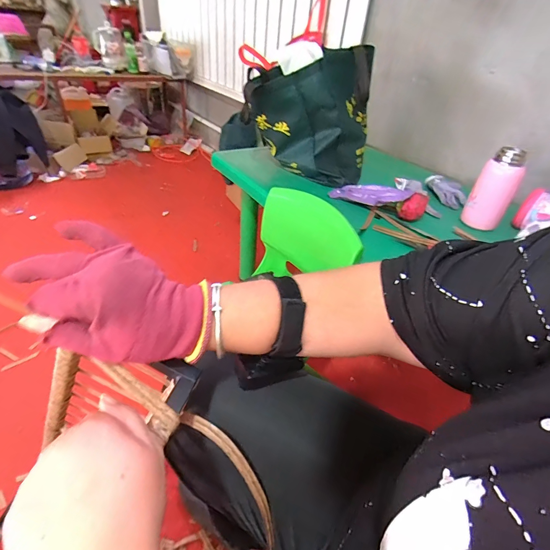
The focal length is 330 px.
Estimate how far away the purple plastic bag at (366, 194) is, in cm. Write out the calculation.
Edge pixels: (328, 195), (412, 195)
True span ~ 19.4 cm
Span in the image = 412 - 328 = 84 px
Distance = focal length * true span / span in the image = 330 * 19.4 / 84 = 76.2 cm
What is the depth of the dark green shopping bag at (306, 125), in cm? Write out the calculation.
Edge pixels: (319, 46), (319, 183)
True span ~ 34.1 cm
Span in the image = 183 - 46 = 137 px
Distance = focal length * true span / span in the image = 330 * 34.1 / 137 = 82.1 cm
